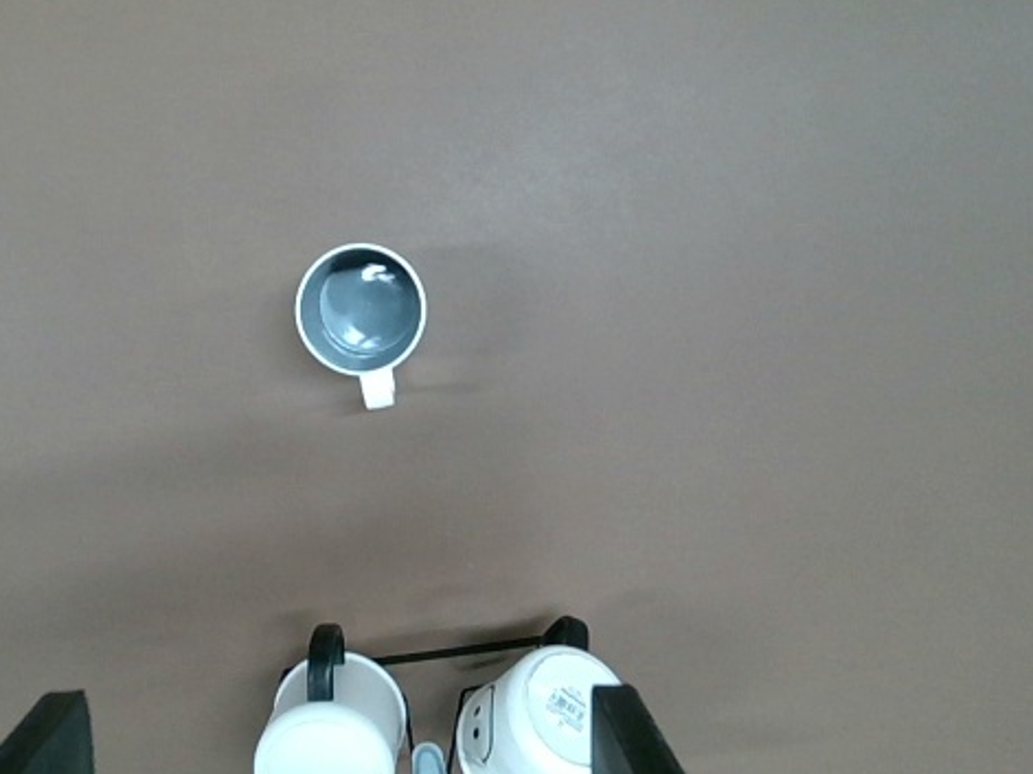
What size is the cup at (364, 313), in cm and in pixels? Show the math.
True size ≈ 8.7 cm
Opposite edges: (311, 265), (408, 354)
Apparent size = √((408 - 311)² + (354 - 265)²) = 132 px
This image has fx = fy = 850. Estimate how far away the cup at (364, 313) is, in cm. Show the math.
Distance from the camera = focal length · true size / apparent size = 850 · 8.7 / 132 = 56.0 cm
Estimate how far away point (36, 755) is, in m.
0.13
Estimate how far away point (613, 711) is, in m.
0.14
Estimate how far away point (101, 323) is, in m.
0.63
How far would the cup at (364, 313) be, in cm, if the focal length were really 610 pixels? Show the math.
Distance from the camera = focal length · true size / apparent size = 610 · 8.7 / 132 = 40.2 cm
